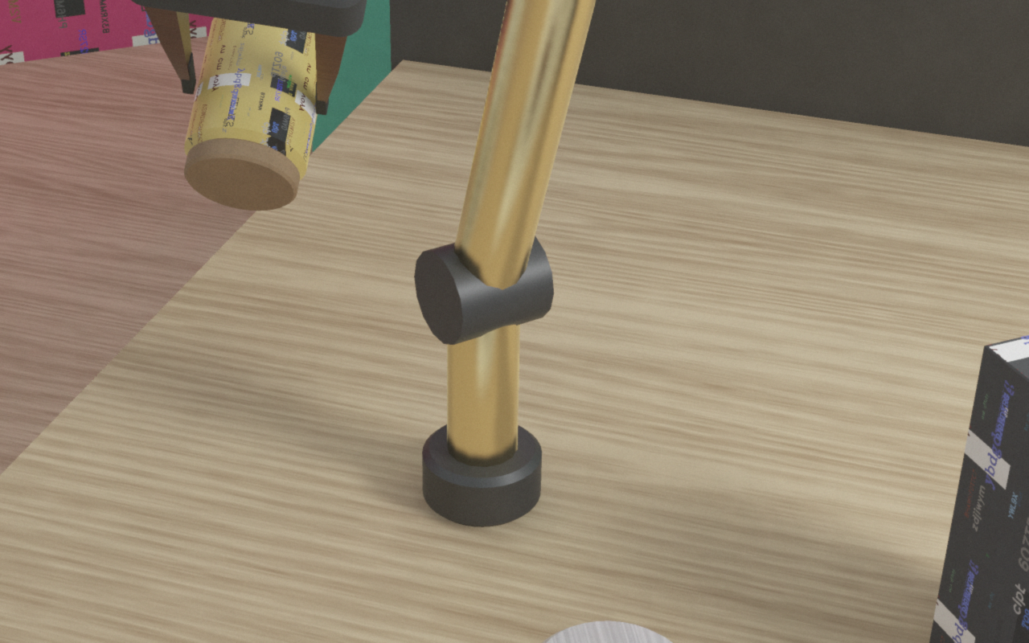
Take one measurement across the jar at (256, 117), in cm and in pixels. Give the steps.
Physical size ≈ 8.0 cm
Endpoints: (193, 105), (313, 128)
Apparent size = √((313 - 193)² + (128 - 105)²) = 122 px
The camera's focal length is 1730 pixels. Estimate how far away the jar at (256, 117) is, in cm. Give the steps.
Depth = focal length × physical size / apparent size = 1730 × 8.0 / 122 = 113.4 cm
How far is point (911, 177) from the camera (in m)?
1.401
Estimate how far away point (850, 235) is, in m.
1.313
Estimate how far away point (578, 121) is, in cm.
148.2
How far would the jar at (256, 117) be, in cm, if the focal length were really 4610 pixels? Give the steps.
Depth = focal length × physical size / apparent size = 4610 × 8.0 / 122 = 302.3 cm
